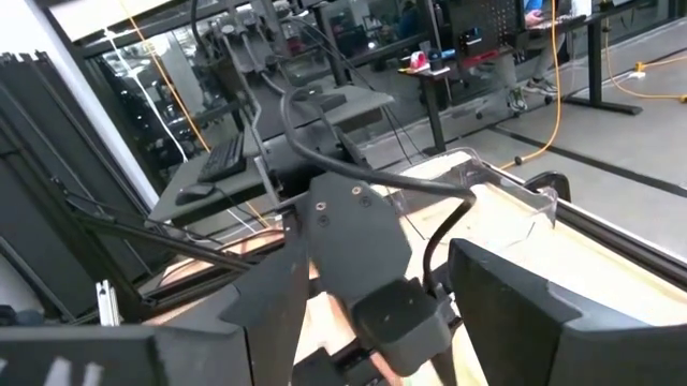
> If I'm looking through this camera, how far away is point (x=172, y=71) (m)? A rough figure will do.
Depth: 3.28 meters.
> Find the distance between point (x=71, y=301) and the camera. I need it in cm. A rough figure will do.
Depth: 238 centimeters.
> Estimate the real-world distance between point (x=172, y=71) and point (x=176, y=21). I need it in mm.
441 millimeters or so.
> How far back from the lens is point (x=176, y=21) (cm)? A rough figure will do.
312 centimeters from the camera.
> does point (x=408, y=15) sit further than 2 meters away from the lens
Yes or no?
Yes.
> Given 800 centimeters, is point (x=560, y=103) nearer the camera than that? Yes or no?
Yes.
